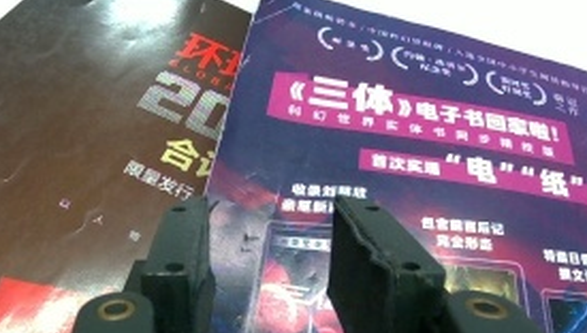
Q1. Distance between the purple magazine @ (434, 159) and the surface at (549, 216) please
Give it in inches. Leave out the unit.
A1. 1.8

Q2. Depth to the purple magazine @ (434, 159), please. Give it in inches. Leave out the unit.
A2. 7.3

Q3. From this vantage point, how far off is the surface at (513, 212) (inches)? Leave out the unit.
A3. 7.1

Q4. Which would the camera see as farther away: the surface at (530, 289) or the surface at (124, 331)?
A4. surface at (530, 289)

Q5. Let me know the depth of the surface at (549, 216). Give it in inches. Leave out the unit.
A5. 7.3

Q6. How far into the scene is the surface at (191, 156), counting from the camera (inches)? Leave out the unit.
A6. 6.5

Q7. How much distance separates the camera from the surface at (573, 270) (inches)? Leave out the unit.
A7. 6.8

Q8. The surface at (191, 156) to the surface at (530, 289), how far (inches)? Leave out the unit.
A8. 4.9

